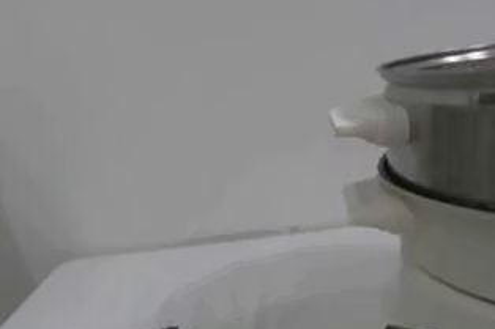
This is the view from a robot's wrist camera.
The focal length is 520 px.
Q: Width of the white handle at pixel (x=372, y=121) please.
A: The span of the white handle at pixel (x=372, y=121) from edge to edge is 4.9 cm.
